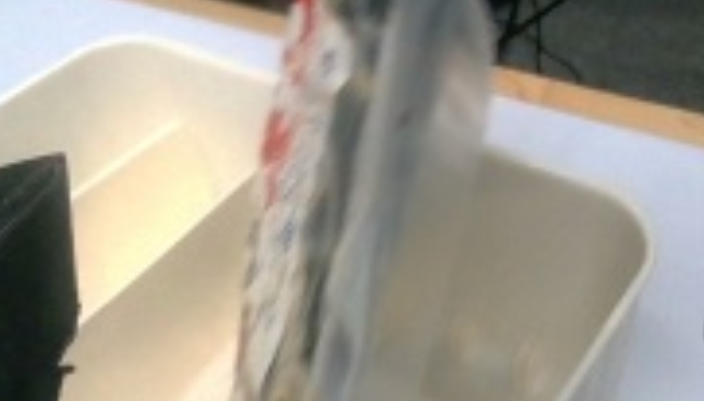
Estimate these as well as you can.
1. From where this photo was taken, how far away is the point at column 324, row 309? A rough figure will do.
14cm.
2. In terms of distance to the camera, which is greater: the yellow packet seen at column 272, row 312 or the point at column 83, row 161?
I don't see any yellow packet in this image.
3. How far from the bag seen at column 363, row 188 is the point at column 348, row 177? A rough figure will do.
1cm.
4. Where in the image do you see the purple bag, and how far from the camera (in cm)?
I don't see any purple bag in this image.
